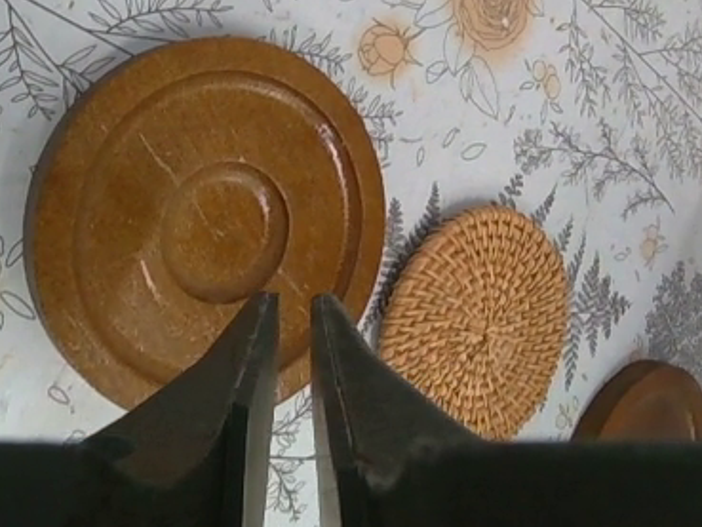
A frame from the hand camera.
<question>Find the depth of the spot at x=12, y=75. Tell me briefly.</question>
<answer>About 0.172 metres from the camera.</answer>
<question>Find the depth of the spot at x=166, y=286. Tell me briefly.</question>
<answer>About 0.198 metres from the camera.</answer>
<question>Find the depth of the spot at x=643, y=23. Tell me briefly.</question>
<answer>About 0.323 metres from the camera.</answer>
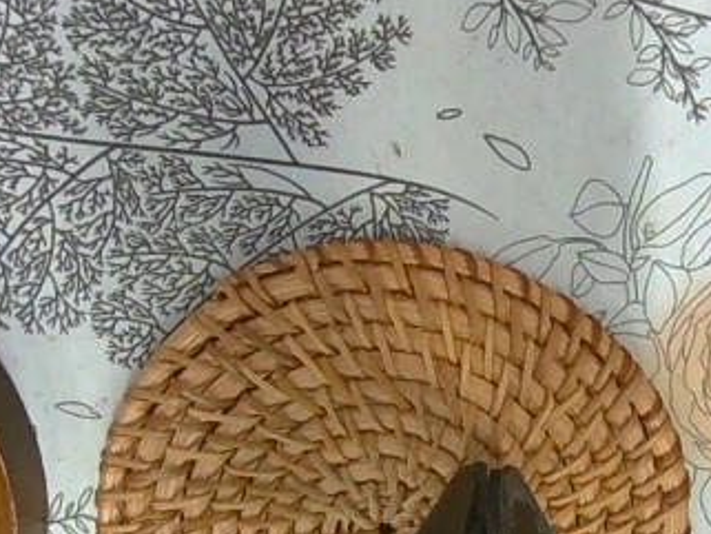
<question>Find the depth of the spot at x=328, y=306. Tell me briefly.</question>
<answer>About 0.146 metres from the camera.</answer>
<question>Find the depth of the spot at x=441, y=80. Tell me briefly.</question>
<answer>About 0.143 metres from the camera.</answer>
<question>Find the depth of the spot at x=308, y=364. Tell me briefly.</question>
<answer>About 0.148 metres from the camera.</answer>
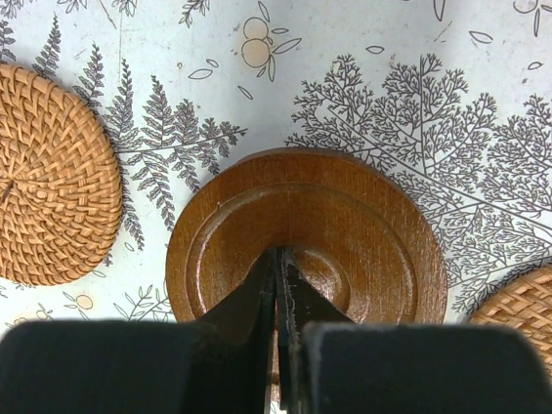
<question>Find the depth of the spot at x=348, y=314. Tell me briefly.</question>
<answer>About 0.147 metres from the camera.</answer>
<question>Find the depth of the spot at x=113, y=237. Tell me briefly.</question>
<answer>About 0.162 metres from the camera.</answer>
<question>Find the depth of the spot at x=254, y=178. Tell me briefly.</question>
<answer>About 0.138 metres from the camera.</answer>
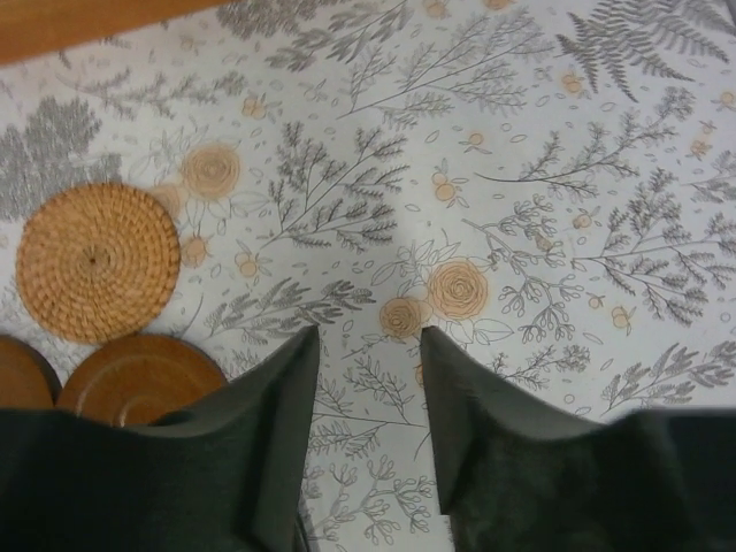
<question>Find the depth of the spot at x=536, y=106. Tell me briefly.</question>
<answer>About 0.306 metres from the camera.</answer>
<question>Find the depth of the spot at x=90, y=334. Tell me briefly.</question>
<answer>About 0.285 metres from the camera.</answer>
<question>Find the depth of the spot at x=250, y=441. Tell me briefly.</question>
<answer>About 0.067 metres from the camera.</answer>
